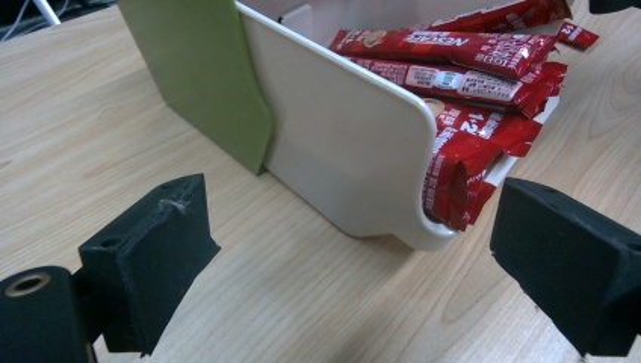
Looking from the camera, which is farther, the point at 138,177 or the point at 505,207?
the point at 138,177

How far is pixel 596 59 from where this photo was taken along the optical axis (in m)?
0.30

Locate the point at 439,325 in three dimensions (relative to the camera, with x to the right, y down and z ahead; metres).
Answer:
(0.059, 0.071, 0.162)

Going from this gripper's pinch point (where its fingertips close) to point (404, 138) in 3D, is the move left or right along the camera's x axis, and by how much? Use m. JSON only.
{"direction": "right", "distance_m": 0.017}

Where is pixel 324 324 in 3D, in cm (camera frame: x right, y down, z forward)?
(0.2, 7.1, 16.4)

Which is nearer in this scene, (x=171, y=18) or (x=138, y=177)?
(x=171, y=18)

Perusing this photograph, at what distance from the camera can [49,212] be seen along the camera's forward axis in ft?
0.69

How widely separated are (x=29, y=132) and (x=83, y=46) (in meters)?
0.13

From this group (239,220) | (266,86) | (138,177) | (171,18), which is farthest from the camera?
(138,177)

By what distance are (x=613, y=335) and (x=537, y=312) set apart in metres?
0.12

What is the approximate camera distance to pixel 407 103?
0.311ft

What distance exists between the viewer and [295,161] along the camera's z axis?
17.8cm

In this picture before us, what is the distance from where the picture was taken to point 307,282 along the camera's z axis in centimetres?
17.7

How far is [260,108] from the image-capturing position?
15.9 centimetres

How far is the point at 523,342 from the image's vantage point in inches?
6.12

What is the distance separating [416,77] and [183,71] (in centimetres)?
13.8

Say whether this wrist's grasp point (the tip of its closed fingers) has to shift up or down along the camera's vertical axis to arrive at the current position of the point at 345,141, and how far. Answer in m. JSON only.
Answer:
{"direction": "up", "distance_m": 0.023}

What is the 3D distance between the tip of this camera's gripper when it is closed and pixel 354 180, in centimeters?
3.4

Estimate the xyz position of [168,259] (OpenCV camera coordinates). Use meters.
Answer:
(-0.032, 0.016, 0.068)

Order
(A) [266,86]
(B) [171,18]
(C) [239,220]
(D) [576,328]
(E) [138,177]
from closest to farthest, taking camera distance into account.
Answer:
1. (D) [576,328]
2. (A) [266,86]
3. (B) [171,18]
4. (C) [239,220]
5. (E) [138,177]

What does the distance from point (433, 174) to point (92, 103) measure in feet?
0.95

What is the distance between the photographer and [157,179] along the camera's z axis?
0.22 metres

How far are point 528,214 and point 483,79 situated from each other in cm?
9.8

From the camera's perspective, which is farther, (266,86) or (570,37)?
(570,37)

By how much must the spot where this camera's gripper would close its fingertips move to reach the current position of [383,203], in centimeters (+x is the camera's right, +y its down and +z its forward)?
(1.7, 0.2, 2.7)

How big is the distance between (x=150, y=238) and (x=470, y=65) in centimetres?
15.6

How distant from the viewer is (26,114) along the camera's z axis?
10.62 inches
